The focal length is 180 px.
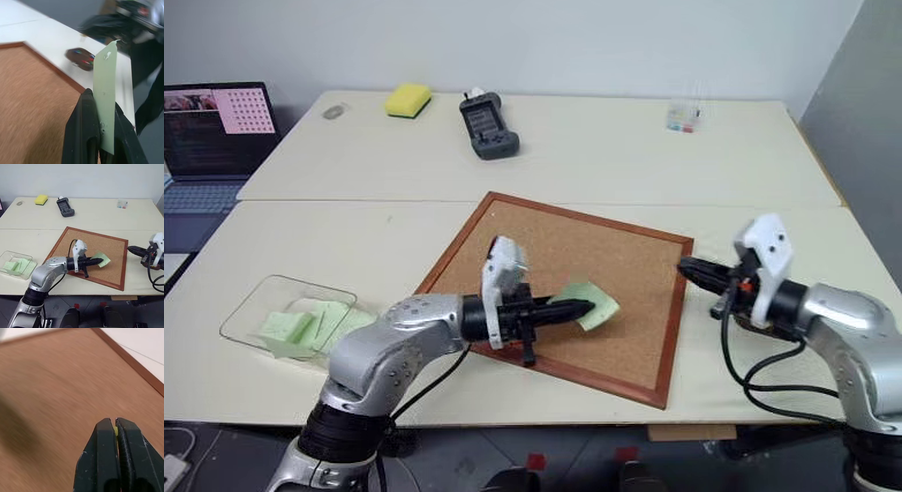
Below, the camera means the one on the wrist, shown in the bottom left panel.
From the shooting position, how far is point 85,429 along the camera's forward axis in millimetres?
221

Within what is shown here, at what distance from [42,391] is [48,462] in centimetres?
11.7

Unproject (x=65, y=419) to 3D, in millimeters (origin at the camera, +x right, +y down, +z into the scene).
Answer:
(-21, 12, 233)

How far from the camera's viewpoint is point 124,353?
32.3 centimetres

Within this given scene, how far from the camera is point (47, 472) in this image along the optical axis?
0.187 meters

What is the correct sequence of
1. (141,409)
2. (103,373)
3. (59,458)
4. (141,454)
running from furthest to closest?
(103,373) > (141,409) > (59,458) > (141,454)

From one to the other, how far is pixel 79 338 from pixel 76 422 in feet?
0.732

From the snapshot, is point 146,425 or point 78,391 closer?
point 146,425

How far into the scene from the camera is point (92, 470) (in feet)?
0.204

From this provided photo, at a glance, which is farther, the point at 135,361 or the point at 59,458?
the point at 135,361

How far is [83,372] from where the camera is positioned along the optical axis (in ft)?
0.976

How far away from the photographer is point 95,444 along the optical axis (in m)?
0.072

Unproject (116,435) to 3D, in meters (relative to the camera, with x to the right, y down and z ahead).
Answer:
(0.016, 0.012, 0.083)

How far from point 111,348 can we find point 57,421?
193 mm

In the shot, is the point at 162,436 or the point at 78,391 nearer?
the point at 162,436

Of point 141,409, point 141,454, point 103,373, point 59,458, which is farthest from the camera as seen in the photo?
point 103,373

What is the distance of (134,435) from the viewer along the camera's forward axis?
0.073m

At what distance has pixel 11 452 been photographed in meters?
0.207

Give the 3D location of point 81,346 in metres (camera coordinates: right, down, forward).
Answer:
(-0.001, -0.124, 0.353)

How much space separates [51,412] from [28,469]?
7.9 cm

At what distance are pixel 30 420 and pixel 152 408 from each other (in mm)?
160

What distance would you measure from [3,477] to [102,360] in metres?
0.233

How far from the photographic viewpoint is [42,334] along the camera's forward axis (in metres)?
0.397
